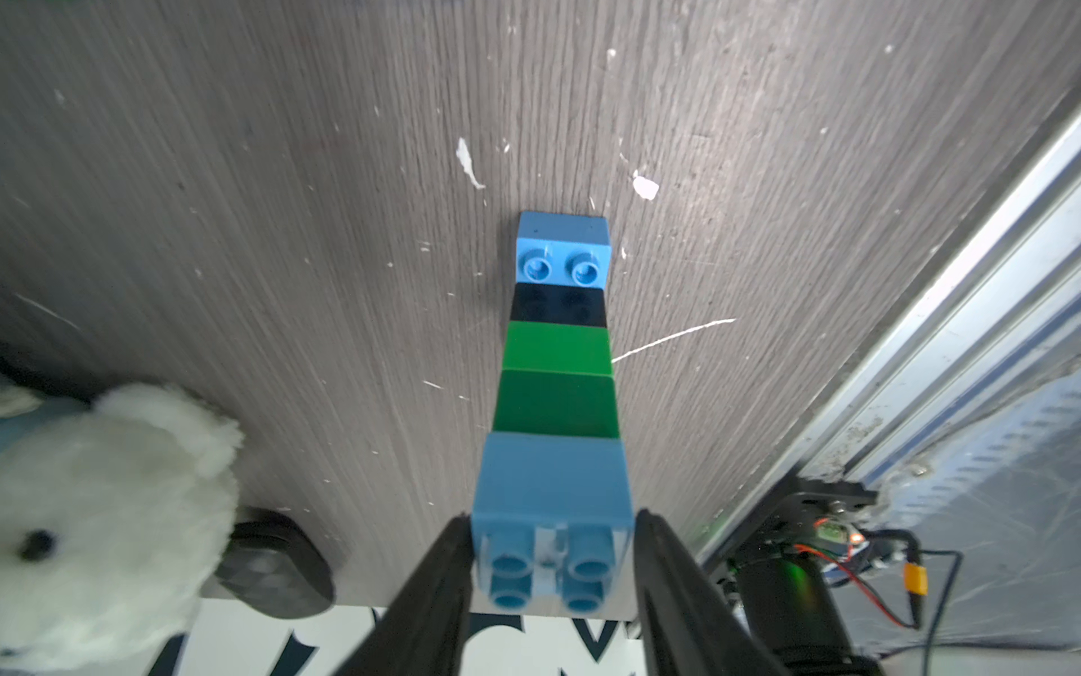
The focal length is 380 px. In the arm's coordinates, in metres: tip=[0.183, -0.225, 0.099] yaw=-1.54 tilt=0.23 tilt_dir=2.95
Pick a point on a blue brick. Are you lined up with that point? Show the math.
Blue brick: pixel (564, 245)
Going straight down, the gripper lands at: (550, 539)
Offset right in the image ≈ 0.001 m
Offset up in the image ≈ 0.040 m
Image right, in the arm's axes = (cos(yaw), sin(yaw)) = (cos(-1.54), sin(-1.54)) = (0.031, -1.000)
Image up, in the arm's axes = (-sin(yaw), cos(yaw)) = (1.000, 0.031)
Move = offset right × image right + offset up × image up = 0.001 × (0.031, -1.000) + 0.040 × (1.000, 0.031) = (0.040, 0.000) m
New position = tip + move = (0.183, -0.225) + (0.040, 0.000) = (0.223, -0.225) m
Length of the move = √(0.040² + 0.000²) = 0.040 m
Lined up (within 0.02 m)? 0.040 ≥ 0.02, so no
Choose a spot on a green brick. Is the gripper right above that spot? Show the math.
Green brick: pixel (561, 348)
Going straight down, the gripper lands at: (550, 539)
Offset right in the image ≈ 0.002 m
Offset up in the image ≈ 0.023 m
Image right, in the arm's axes = (cos(yaw), sin(yaw)) = (cos(-1.54), sin(-1.54)) = (0.031, -1.000)
Image up, in the arm's axes = (-sin(yaw), cos(yaw)) = (1.000, 0.031)
Move = offset right × image right + offset up × image up = 0.002 × (0.031, -1.000) + 0.023 × (1.000, 0.031) = (0.023, -0.001) m
New position = tip + move = (0.183, -0.225) + (0.023, -0.001) = (0.206, -0.226) m
Length of the move = √(0.023² + (-0.001)²) = 0.023 m
Lined up (within 0.02 m)? 0.023 ≥ 0.02, so no
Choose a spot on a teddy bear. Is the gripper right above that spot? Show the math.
Teddy bear: pixel (118, 484)
Going straight down, the gripper lands at: (550, 539)
Offset right in the image ≈ -0.208 m
Offset up in the image ≈ -0.068 m, after correcting for the viewing angle (in raw pixels, the point is above the landing spot)
Image right, in the arm's axes = (cos(yaw), sin(yaw)) = (cos(-1.54), sin(-1.54)) = (0.031, -1.000)
Image up, in the arm's axes = (-sin(yaw), cos(yaw)) = (1.000, 0.031)
Move = offset right × image right + offset up × image up = -0.208 × (0.031, -1.000) + (-0.068) × (1.000, 0.031) = (-0.074, 0.206) m
New position = tip + move = (0.183, -0.225) + (-0.074, 0.206) = (0.109, -0.019) m
Length of the move = √((-0.074)² + 0.206²) = 0.219 m
Lined up (within 0.02 m)? 0.219 ≥ 0.02, so no
